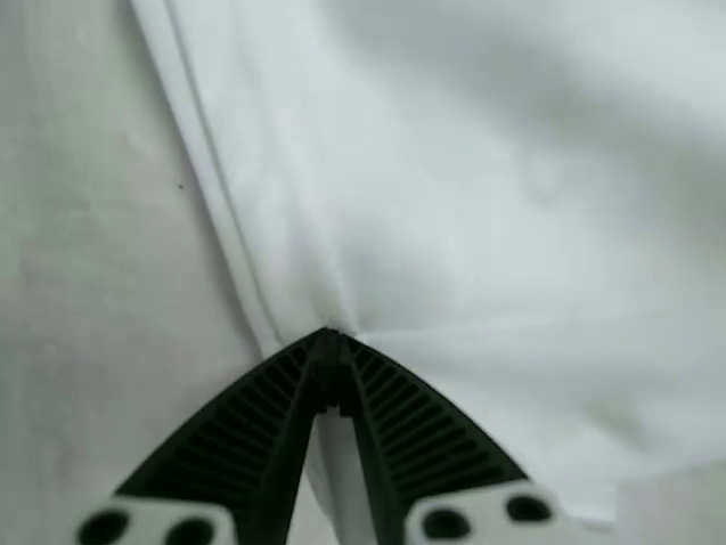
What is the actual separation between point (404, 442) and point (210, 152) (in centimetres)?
7.8

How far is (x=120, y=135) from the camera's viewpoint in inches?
4.78

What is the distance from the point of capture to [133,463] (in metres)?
0.136

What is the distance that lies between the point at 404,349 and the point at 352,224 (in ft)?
0.111

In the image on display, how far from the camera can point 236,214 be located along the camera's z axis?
0.122 meters

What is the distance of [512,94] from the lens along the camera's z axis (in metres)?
0.120

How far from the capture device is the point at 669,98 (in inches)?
4.66

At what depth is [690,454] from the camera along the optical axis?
0.424 feet

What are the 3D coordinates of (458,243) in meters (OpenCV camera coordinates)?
(0.023, -0.007, 0.125)

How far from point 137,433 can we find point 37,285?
4.5cm

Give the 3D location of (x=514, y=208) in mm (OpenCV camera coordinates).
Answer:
(37, -16, 125)

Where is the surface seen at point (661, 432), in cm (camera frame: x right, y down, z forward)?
(7.4, 4.0, 12.9)

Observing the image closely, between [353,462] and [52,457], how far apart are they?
0.080m

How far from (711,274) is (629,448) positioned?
47 millimetres

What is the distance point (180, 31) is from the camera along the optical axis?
117 mm

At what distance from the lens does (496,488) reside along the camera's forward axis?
0.261ft

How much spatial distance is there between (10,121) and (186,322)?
6.3 cm

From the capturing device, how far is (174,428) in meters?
0.134
